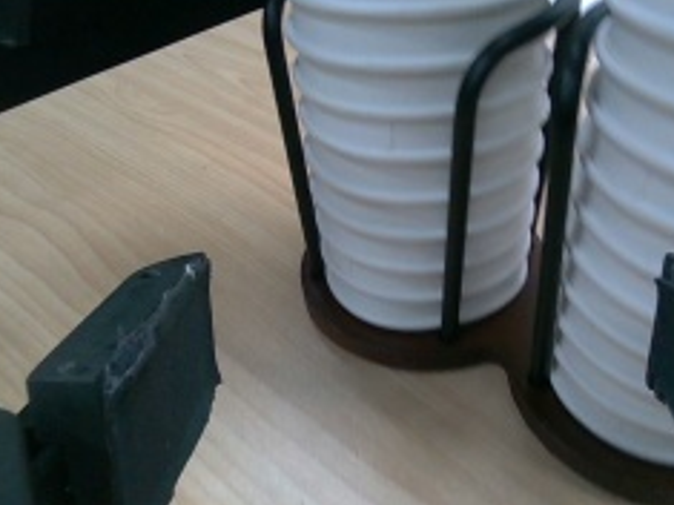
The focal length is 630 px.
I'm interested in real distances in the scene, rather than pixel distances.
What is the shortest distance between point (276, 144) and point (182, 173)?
0.192ft

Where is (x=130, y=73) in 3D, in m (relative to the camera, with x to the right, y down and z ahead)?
(-0.157, -0.137, 0.486)

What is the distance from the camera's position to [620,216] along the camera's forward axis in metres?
0.155

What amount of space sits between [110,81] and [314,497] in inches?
14.87

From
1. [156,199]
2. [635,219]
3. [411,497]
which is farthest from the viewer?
[156,199]

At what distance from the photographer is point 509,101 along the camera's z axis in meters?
0.185

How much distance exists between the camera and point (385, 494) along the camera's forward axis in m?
0.204

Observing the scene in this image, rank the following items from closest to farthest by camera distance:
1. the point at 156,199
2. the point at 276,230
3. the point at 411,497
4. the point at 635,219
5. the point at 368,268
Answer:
the point at 635,219, the point at 411,497, the point at 368,268, the point at 276,230, the point at 156,199

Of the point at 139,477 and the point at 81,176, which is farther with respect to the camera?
the point at 81,176

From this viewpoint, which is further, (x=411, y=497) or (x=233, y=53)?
(x=233, y=53)

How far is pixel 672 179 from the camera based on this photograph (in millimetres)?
137

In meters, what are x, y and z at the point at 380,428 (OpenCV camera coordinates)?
(0.016, 0.064, 0.224)

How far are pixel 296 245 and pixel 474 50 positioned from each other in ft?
0.518

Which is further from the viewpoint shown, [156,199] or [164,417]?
[156,199]

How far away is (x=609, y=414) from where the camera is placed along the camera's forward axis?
18.8cm

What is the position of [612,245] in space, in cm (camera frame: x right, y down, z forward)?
(7.2, -0.2, 15.9)

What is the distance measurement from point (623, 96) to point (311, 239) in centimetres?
14.2

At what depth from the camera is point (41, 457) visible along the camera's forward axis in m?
0.066

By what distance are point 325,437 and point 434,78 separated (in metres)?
0.129

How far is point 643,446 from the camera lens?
0.186 metres

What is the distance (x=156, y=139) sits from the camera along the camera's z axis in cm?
40.2

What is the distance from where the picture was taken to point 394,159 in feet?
0.629
